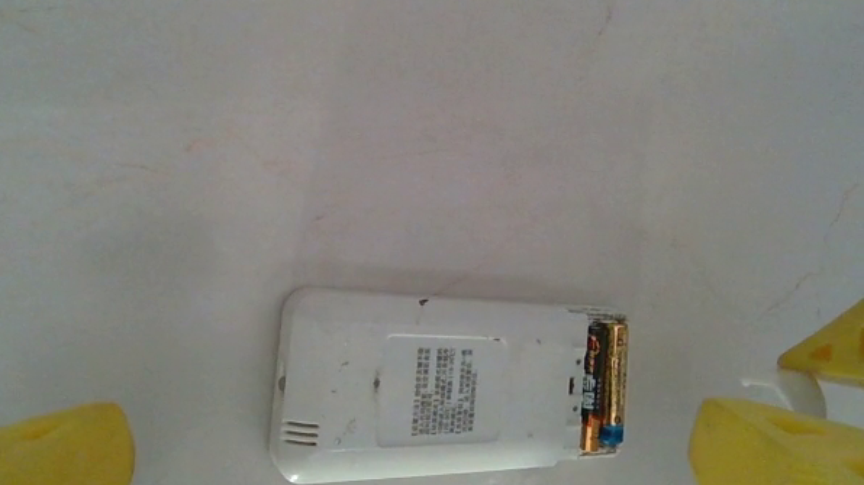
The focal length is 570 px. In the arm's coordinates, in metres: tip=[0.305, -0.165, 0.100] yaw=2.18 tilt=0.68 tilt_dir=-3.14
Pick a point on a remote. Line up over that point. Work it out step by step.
Remote: at (429, 385)
Where the gripper would land: (307, 368)
Offset right in the image ≈ 0.035 m
Offset up in the image ≈ -0.007 m
Image right, in the arm's axes = (cos(yaw), sin(yaw)) = (cos(2.18), sin(2.18)) = (-0.572, 0.820)
Image up, in the arm's axes = (-sin(yaw), cos(yaw)) = (-0.820, -0.572)
Move = offset right × image right + offset up × image up = 0.035 × (-0.572, 0.820) + (-0.007) × (-0.820, -0.572) = (-0.014, 0.033) m
Target = tip + move = (0.305, -0.165) + (-0.014, 0.033) = (0.291, -0.132) m
Distance to move = √((-0.014)² + 0.033²) = 0.036 m
Already lined up (within 0.02 m)? 0.036 ≥ 0.02, so no
